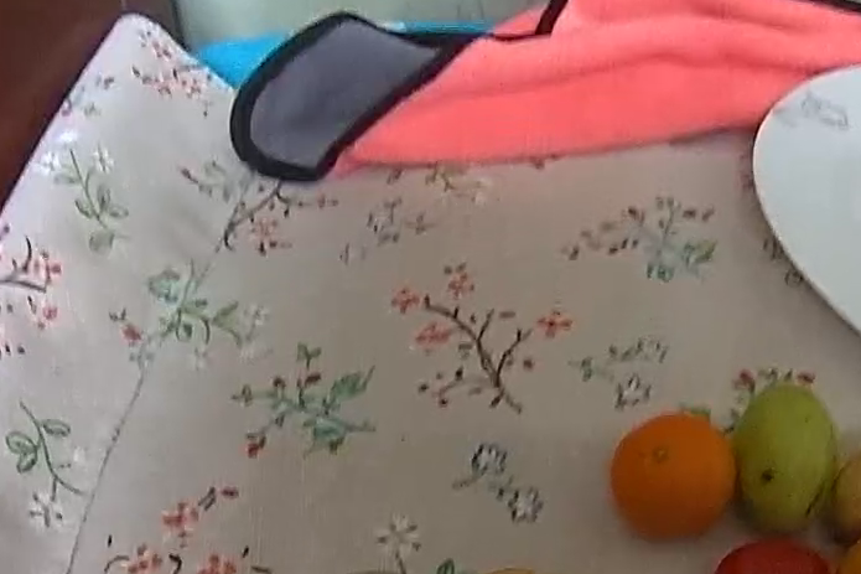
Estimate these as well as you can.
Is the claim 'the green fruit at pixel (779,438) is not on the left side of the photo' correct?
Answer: Yes.
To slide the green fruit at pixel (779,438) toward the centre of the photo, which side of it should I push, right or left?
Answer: Right.
